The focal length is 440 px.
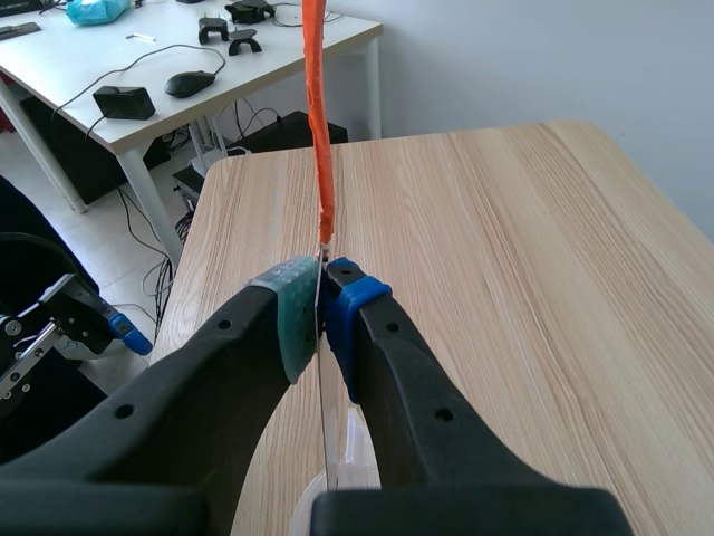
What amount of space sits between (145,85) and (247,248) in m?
0.574

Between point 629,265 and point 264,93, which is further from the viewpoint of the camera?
point 264,93

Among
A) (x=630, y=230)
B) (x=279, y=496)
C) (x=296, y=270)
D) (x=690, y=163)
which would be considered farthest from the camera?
(x=690, y=163)

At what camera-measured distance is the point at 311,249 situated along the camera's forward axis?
51.6 cm

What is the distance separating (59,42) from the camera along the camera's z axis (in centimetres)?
113.6

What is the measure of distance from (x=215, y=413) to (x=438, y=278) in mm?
406

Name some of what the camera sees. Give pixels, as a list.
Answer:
- white desk (169, 67)

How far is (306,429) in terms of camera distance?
0.363 m

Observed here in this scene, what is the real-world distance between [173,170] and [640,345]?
198.2 cm

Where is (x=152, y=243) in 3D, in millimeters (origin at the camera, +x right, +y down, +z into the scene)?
(-812, -83, 1663)

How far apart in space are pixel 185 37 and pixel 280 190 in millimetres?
729

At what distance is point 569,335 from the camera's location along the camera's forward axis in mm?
404

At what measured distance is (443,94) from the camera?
102.7 cm

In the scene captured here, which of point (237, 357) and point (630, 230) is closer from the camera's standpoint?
point (237, 357)

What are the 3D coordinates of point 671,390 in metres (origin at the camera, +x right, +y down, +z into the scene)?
(0.255, 0.104, 0.358)

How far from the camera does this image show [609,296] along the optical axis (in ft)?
1.418

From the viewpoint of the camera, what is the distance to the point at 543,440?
0.339 meters

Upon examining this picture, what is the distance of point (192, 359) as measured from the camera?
7.7 centimetres
